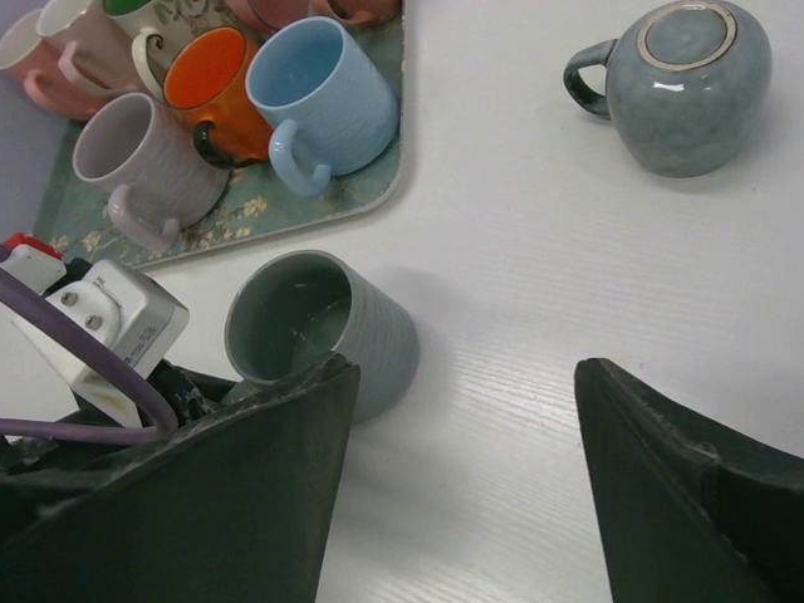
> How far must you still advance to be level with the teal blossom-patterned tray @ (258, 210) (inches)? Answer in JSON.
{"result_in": 11.6}
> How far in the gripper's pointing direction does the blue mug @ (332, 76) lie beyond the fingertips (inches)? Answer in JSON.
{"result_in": 11.6}
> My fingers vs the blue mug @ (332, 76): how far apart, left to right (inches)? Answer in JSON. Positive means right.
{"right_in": -4.0}
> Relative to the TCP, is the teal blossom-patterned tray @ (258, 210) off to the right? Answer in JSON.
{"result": false}
